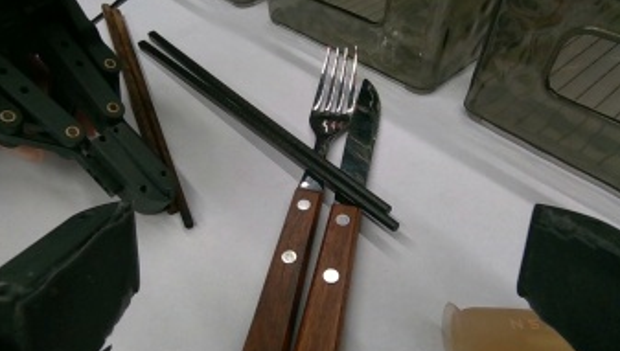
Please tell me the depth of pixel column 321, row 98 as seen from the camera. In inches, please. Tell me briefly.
Approximately 9.2 inches.

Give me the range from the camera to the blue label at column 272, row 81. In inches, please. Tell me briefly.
No blue label in view, so I can't say.

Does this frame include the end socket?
No.

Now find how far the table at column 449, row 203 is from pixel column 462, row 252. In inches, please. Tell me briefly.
About 1.0 inches.

